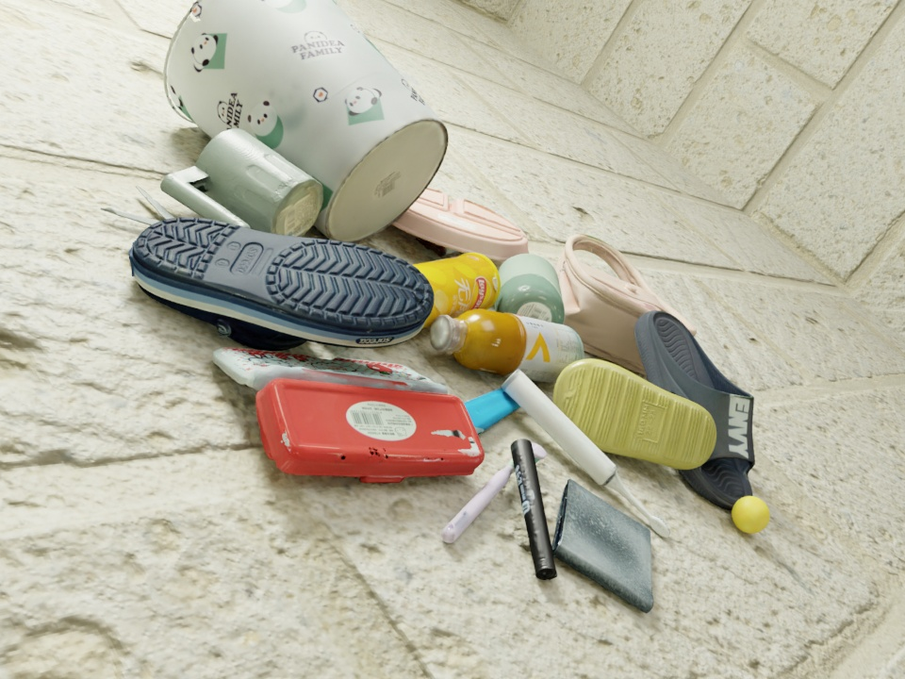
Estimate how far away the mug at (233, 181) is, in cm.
86.7
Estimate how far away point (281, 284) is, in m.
0.69
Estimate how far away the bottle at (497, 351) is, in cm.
93.1
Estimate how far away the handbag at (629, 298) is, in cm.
120.7
